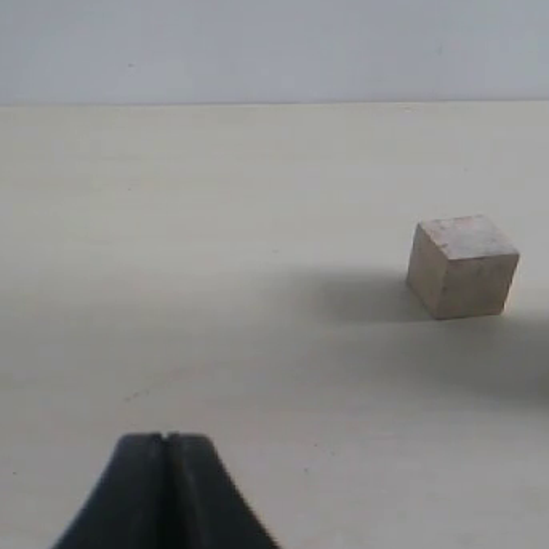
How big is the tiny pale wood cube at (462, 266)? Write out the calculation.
Actual size ≈ 5.7 cm
Edges: (408, 271), (516, 263)
Size in pixels = √((516 − 408)² + (271 − 263)²) = 108 px
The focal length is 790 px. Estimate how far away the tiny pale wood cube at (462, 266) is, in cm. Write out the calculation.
Depth = focal length × actual size ÷ size in pixels = 790 × 5.7 ÷ 108 = 41.7 cm
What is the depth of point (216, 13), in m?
0.624
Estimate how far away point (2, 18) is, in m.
0.625
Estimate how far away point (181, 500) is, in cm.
9.5
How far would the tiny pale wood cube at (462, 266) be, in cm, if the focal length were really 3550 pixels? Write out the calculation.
Depth = focal length × actual size ÷ size in pixels = 3550 × 5.7 ÷ 108 = 187.4 cm
